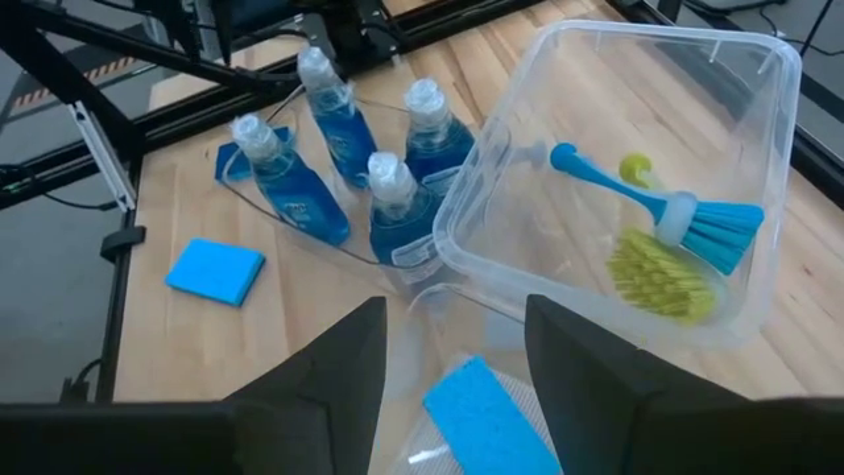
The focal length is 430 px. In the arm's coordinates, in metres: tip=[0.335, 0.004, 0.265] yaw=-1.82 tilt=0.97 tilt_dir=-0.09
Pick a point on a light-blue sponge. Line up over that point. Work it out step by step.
Light-blue sponge: at (496, 443)
Going straight down, the gripper lands at: (512, 454)
Offset right in the picture ≈ -0.011 m
Offset up in the picture ≈ 0.008 m
Picture right, in the arm's axes = (cos(yaw), sin(yaw)) = (cos(-1.82), sin(-1.82)) = (-0.247, -0.969)
Picture up, in the arm's axes = (-sin(yaw), cos(yaw)) = (0.969, -0.247)
Move = offset right * picture right + offset up * picture up = -0.011 * (-0.247, -0.969) + 0.008 * (0.969, -0.247) = (0.010, 0.009) m
Target = tip + move = (0.335, 0.004) + (0.010, 0.009) = (0.345, 0.013) m
Distance to move = sqrt(0.010^2 + 0.009^2) = 0.013 m
Lined up before the move (within 0.02 m)? 0.013 < 0.02, so yes
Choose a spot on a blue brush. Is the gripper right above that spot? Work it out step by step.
Blue brush: at (714, 226)
Going straight down, the gripper lands at: (512, 454)
Offset right in the picture ≈ 0.124 m
Offset up in the picture ≈ 0.088 m
Picture right, in the arm's axes = (cos(yaw), sin(yaw)) = (cos(-1.82), sin(-1.82)) = (-0.247, -0.969)
Picture up, in the arm's axes = (-sin(yaw), cos(yaw)) = (0.969, -0.247)
Move = offset right * picture right + offset up * picture up = 0.124 * (-0.247, -0.969) + 0.088 * (0.969, -0.247) = (0.055, -0.142) m
Target = tip + move = (0.335, 0.004) + (0.055, -0.142) = (0.390, -0.138) m
Distance to move = sqrt(0.055^2 + (-0.142)^2) = 0.152 m
Lined up (within 0.02 m)? 0.152 >= 0.02, so no
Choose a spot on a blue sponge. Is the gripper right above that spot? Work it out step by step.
Blue sponge: at (215, 269)
Going straight down, the gripper lands at: (512, 454)
Offset right in the picture ≈ -0.307 m
Offset up in the picture ≈ 0.196 m
Picture right, in the arm's axes = (cos(yaw), sin(yaw)) = (cos(-1.82), sin(-1.82)) = (-0.247, -0.969)
Picture up, in the arm's axes = (-sin(yaw), cos(yaw)) = (0.969, -0.247)
Move = offset right * picture right + offset up * picture up = -0.307 * (-0.247, -0.969) + 0.196 * (0.969, -0.247) = (0.266, 0.249) m
Target = tip + move = (0.335, 0.004) + (0.266, 0.249) = (0.601, 0.253) m
Distance to move = sqrt(0.266^2 + 0.249^2) = 0.364 m
Lined up (within 0.02 m)? 0.364 >= 0.02, so no
